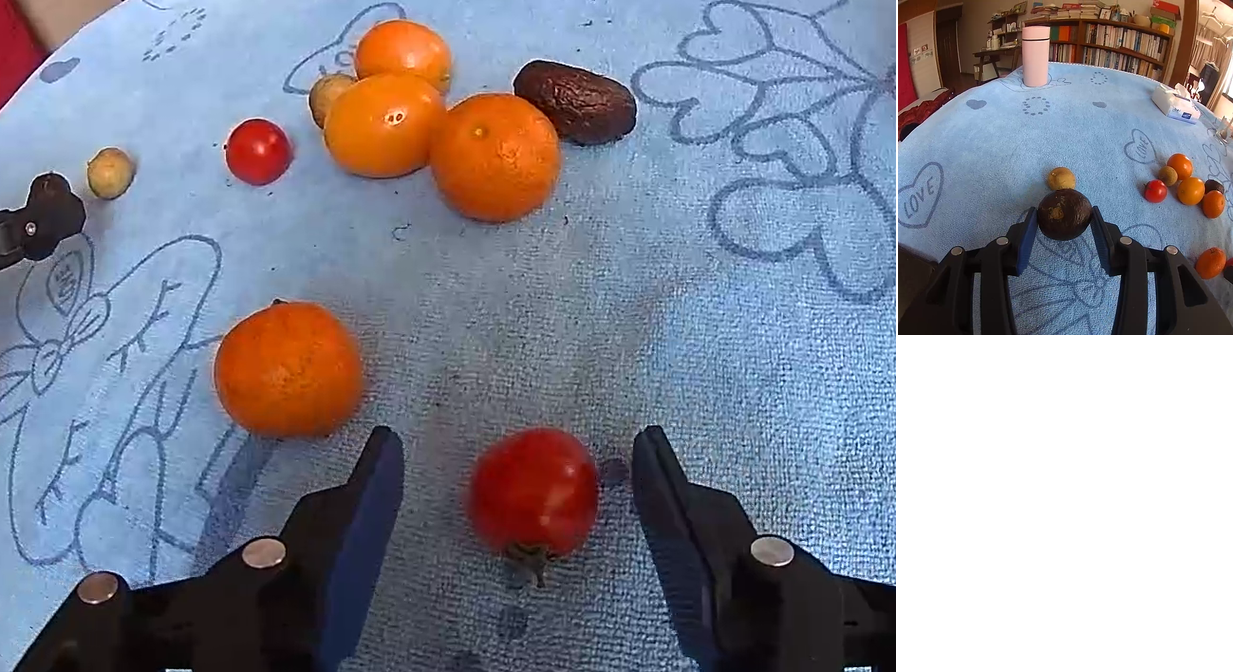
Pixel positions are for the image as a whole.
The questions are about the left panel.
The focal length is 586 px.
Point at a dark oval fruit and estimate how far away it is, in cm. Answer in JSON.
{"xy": [575, 101], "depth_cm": 17.2}
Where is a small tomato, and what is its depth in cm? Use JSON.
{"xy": [256, 150], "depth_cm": 20.9}
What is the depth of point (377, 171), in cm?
19.6
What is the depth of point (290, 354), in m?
0.129
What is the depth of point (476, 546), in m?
0.123
